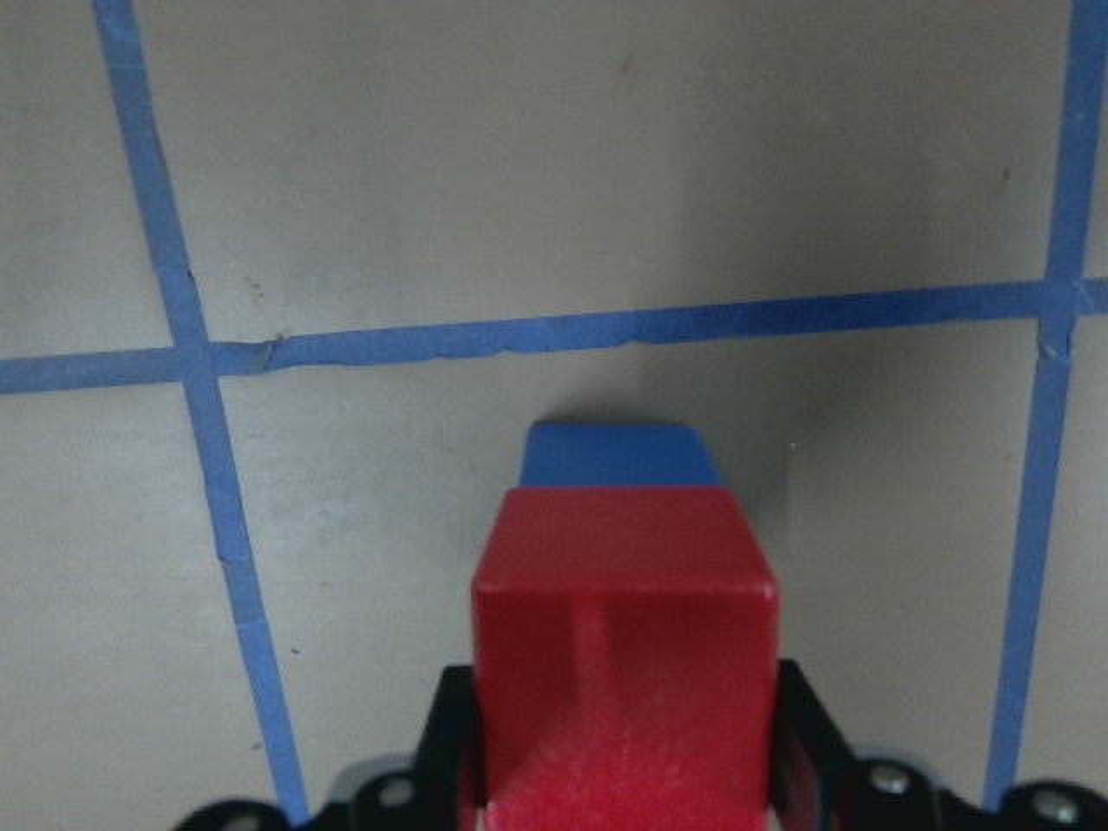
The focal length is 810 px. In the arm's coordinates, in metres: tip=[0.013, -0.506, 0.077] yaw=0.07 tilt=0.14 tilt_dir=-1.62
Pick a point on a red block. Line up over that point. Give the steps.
Red block: at (624, 658)
Going straight down, the gripper lands at: (616, 705)
Error right in the image ≈ 0.000 m
Error up in the image ≈ 0.020 m
Image right, in the arm's axes = (cos(yaw), sin(yaw)) = (cos(0.07), sin(0.07)) = (0.998, 0.070)
Image up, in the arm's axes = (-sin(yaw), cos(yaw)) = (-0.070, 0.998)
Move = error right · image right + error up · image up = 0.000 · (0.998, 0.070) + 0.020 · (-0.070, 0.998) = (-0.001, 0.020) m
Goal = tip + move = (0.013, -0.506) + (-0.001, 0.020) = (0.012, -0.486) m
Length of the move = √((-0.001)² + 0.020²) = 0.02002 m
Lined up before the move (within 0.02 m)? 0.02002 ≥ 0.02, so no
